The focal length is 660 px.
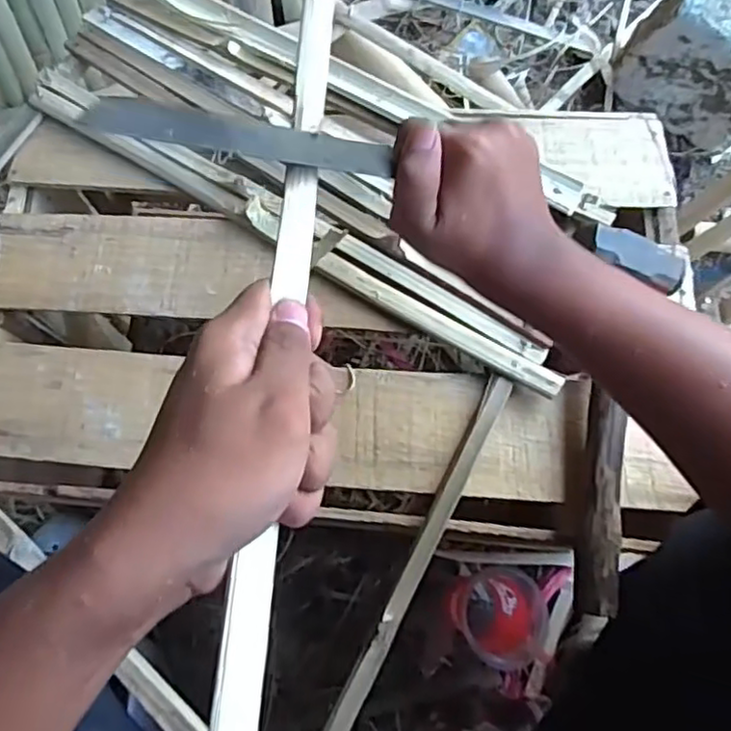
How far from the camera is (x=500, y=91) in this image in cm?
91.3

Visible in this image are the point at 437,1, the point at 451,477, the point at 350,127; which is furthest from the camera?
the point at 437,1

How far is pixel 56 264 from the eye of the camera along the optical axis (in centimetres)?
53.6

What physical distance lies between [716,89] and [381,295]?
23.37 inches

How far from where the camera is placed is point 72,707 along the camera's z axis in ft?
0.865

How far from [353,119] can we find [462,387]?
0.842 ft

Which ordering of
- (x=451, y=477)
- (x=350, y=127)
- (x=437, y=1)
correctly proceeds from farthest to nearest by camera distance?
(x=437, y=1) → (x=350, y=127) → (x=451, y=477)

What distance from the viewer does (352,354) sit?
0.863 meters

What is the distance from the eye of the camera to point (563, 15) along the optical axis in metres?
0.966

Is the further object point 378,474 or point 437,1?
point 437,1

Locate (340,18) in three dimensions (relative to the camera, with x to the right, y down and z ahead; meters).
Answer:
(-0.037, -0.490, 0.856)

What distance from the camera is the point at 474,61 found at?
0.934 meters

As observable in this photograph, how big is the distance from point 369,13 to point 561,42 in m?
0.285

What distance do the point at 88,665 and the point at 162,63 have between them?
52.5 centimetres

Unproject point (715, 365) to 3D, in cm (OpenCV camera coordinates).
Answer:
(17.0, -0.5, 35.3)

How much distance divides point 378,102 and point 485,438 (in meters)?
0.302

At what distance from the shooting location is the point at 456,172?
1.138 ft

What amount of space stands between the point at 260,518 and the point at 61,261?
392 mm

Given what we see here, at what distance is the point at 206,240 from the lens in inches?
21.58

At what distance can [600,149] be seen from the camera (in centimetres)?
58.4

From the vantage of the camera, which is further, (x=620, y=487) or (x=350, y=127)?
(x=350, y=127)

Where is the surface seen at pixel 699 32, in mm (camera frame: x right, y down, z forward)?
(386, -397, 766)
